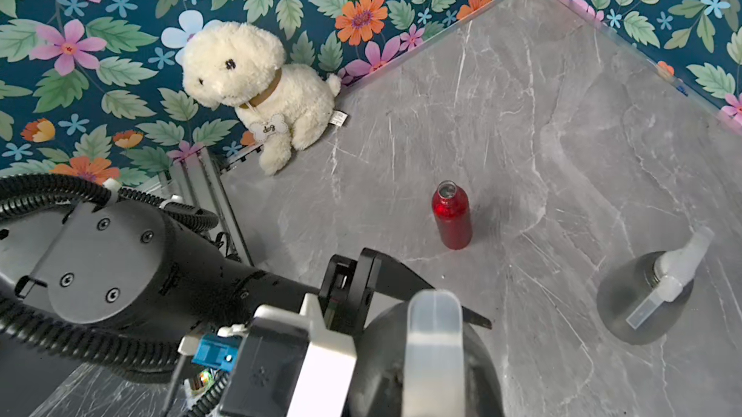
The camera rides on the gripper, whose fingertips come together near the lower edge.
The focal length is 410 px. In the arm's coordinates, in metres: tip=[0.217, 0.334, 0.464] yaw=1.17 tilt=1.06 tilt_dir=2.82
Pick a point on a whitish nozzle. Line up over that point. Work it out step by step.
Whitish nozzle: pixel (431, 374)
Going straight down, the gripper lands at: (424, 393)
Gap right in the picture: about 0.004 m
Gap up in the picture: about 0.002 m
Picture right, in the arm's axes = (cos(yaw), sin(yaw)) = (cos(1.17), sin(1.17)) = (0.390, 0.921)
Picture up, in the arm's axes = (-sin(yaw), cos(yaw)) = (-0.921, 0.390)
Move = gap right * picture right + gap up * picture up = 0.004 * (0.390, 0.921) + 0.002 * (-0.921, 0.390) = (0.000, 0.004) m
Target = tip + move = (0.217, 0.334) + (0.000, 0.004) = (0.217, 0.338) m
Distance to move = sqrt(0.000^2 + 0.004^2) = 0.004 m
Already lined up (within 0.02 m)? 0.004 < 0.02, so yes
